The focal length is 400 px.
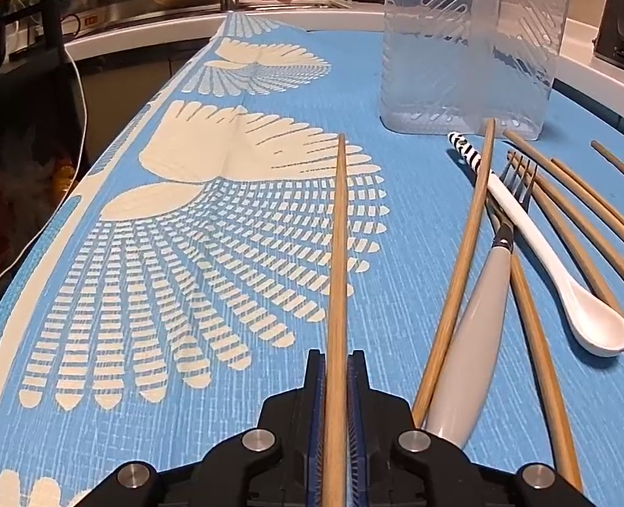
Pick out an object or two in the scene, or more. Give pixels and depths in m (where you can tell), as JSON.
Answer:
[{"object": "grey-handled fork", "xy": [475, 347], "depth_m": 0.127}, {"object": "clear plastic utensil holder", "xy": [475, 39]}, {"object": "white spoon", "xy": [553, 268], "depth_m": 0.157}, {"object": "wooden chopstick", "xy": [339, 268], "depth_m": 0.168}, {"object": "blue patterned cloth", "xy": [207, 255], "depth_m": 0.173}]

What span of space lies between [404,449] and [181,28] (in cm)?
75.3

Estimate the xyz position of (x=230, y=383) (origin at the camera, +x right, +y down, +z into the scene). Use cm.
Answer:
(-2.7, 4.2, 12.5)

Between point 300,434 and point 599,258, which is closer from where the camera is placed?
point 300,434

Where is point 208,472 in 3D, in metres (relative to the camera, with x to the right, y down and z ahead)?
(-0.021, 0.042, 0.068)

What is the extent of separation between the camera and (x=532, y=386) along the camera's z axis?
0.121 m

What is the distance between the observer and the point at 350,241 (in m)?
0.187

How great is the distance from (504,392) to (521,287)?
0.173 ft

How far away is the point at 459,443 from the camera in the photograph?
104mm

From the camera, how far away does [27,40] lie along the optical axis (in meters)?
0.847

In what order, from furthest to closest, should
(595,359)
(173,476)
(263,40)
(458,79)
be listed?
(263,40) → (458,79) → (595,359) → (173,476)

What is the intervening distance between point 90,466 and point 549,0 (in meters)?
0.378

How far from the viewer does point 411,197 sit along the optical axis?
21.8cm

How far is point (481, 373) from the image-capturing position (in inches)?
4.71

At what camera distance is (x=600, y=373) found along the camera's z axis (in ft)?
0.394

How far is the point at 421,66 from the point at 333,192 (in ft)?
0.439

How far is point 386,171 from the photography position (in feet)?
0.787

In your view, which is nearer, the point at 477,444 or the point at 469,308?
the point at 477,444
